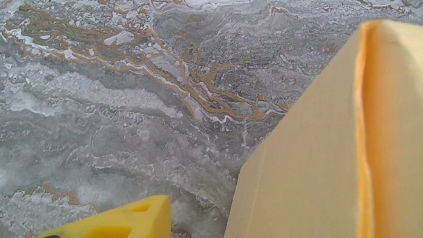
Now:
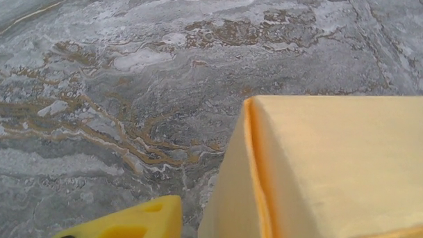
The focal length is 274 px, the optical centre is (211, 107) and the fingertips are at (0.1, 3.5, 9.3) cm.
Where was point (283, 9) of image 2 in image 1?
out of view
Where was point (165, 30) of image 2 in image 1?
out of view
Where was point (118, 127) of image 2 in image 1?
[182, 68]
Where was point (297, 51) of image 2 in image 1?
[402, 11]
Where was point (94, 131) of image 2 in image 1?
[157, 68]
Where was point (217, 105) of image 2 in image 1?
[292, 61]
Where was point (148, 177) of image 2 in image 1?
[206, 126]
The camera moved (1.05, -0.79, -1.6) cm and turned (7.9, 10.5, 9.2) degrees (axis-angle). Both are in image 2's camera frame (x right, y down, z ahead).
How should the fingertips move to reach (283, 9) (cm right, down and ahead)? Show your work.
Same point in image 1: out of view, so can't triangulate
Estimated depth ≈ 23.8 cm
Right of the camera = (x − centre x) × depth / focal length = (283 − 211) × 23.8 / 274 = 6.3 cm
Down from the camera = (y − centre y) × depth / focal length = (9 − 107) × 23.8 / 274 = -8.5 cm
Offset = (right, down, depth) − fingertips = (6.3, -8.5, 23.8) − (0.1, 3.5, 9.3) = (6.2, -12.0, 14.5) cm
Between the fingers? no
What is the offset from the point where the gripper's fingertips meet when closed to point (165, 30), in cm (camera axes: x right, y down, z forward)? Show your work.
Same point in image 1: out of view, so can't triangulate
Estimated depth ≈ 20.4 cm
Right of the camera = (x − centre x) × depth / focal length = (165 − 211) × 20.4 / 274 = -3.4 cm
Down from the camera = (y − centre y) × depth / focal length = (30 − 107) × 20.4 / 274 = -5.7 cm
Offset = (right, down, depth) − fingertips = (-3.4, -5.7, 20.4) − (0.1, 3.5, 9.3) = (-3.5, -9.2, 11.1) cm
Between the fingers? no
